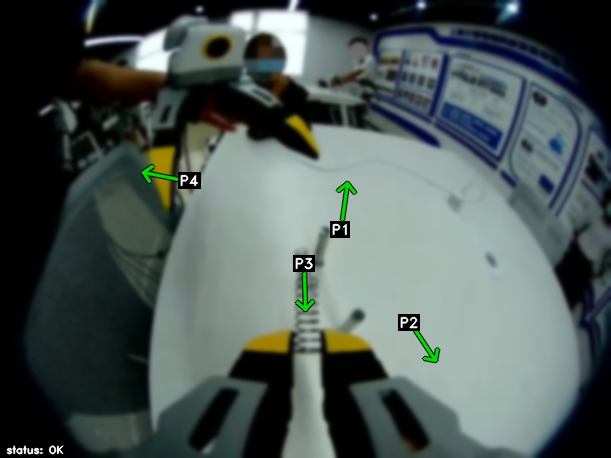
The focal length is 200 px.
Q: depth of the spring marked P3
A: 21.1 cm.
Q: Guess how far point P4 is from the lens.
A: 21.9 cm.
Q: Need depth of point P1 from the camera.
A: 40.5 cm.
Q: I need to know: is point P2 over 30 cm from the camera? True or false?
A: False.
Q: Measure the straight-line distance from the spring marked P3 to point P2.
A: 17.3 cm.
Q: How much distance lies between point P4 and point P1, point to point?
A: 38.1 cm.
